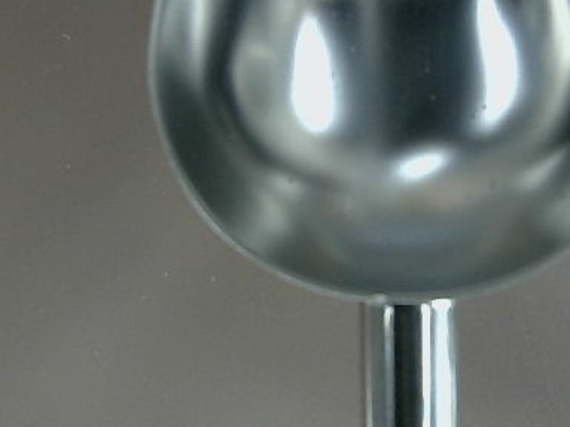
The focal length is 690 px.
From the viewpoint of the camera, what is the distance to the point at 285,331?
36.4 centimetres

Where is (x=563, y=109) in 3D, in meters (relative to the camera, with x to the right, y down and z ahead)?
(0.059, -0.022, 0.139)

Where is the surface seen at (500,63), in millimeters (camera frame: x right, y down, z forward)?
(43, -30, 133)

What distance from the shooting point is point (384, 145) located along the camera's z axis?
0.410ft

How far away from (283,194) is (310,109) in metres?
0.017

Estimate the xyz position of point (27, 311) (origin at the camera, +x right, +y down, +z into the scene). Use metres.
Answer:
(-0.130, 0.049, 0.367)

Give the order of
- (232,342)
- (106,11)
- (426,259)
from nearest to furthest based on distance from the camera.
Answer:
(426,259) < (106,11) < (232,342)

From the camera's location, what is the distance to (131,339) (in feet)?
1.221

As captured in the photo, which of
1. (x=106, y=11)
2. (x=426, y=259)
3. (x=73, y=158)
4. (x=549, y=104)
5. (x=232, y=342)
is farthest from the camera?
(x=232, y=342)

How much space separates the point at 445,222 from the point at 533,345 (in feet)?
0.884

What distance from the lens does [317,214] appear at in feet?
0.399

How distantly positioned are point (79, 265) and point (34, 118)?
0.078 m

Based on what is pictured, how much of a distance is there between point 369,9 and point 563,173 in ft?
0.171

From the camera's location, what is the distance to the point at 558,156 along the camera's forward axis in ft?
0.447

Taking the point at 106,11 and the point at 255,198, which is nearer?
the point at 255,198

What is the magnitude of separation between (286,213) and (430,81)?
0.125ft

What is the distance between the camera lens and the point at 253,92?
0.429ft

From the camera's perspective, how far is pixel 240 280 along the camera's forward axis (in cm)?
35.1

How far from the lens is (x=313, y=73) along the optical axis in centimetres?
12.9

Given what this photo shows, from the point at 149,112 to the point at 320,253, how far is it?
21.0 centimetres

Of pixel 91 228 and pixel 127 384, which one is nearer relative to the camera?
pixel 91 228

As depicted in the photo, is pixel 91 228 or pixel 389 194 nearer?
pixel 389 194

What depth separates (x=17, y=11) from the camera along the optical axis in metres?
0.292
